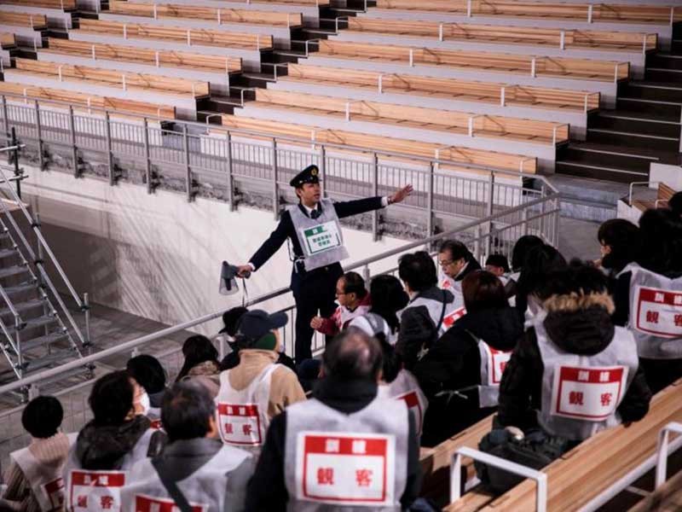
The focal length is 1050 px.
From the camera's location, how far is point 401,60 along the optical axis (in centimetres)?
1249

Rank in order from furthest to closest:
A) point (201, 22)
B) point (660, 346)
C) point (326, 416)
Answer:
point (201, 22), point (660, 346), point (326, 416)

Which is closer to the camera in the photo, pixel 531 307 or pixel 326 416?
pixel 326 416

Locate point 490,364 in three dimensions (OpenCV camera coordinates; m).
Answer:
(0.58, 0.42, 4.05)

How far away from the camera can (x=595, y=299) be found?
11.5 feet

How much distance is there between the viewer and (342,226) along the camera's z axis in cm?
1027

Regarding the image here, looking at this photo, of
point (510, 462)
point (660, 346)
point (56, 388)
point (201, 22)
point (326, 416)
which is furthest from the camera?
point (201, 22)

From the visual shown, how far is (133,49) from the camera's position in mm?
14852

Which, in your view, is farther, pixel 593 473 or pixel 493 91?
pixel 493 91

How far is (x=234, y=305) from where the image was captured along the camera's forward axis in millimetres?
11359

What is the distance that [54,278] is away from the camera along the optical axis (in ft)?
45.0

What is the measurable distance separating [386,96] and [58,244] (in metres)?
4.73

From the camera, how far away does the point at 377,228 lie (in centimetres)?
1003

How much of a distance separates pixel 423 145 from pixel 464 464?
7.08 metres

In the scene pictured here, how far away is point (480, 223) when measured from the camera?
24.6 feet

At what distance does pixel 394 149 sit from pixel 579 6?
3.02 metres

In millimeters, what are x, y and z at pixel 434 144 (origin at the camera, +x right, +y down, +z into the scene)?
(944, -1125, 10641)

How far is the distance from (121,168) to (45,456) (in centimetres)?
835

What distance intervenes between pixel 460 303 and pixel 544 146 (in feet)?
18.5

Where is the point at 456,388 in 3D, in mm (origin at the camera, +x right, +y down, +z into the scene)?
(454, 521, 4133)

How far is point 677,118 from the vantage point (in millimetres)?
10711

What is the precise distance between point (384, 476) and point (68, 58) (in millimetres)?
13764

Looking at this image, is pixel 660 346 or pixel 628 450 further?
pixel 660 346
